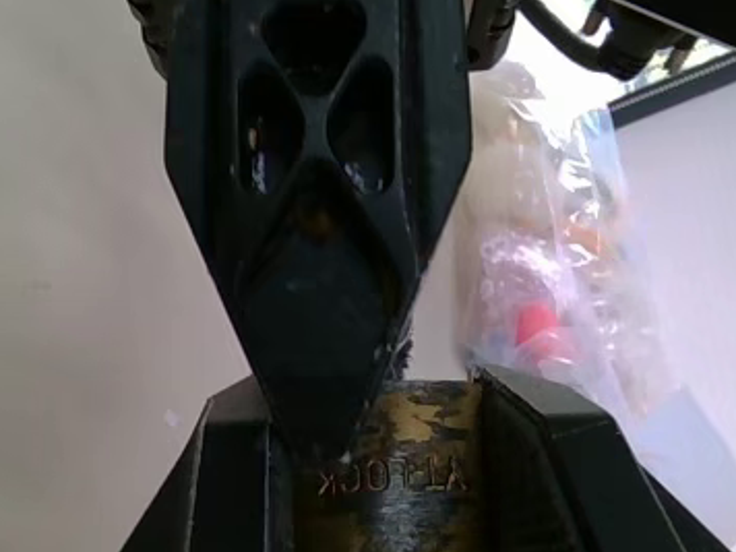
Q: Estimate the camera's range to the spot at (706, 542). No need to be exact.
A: Around 0.06 m.
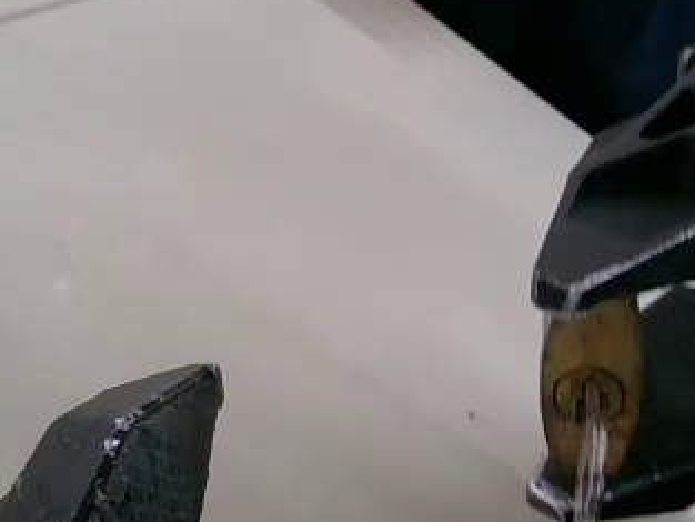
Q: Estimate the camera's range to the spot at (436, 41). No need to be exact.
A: Around 0.61 m.
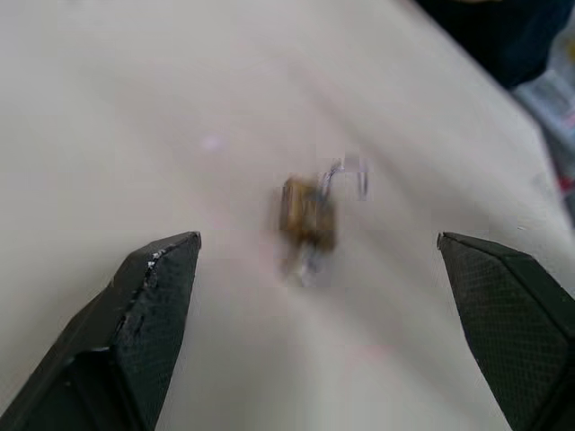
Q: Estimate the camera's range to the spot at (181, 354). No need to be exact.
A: Around 0.09 m.
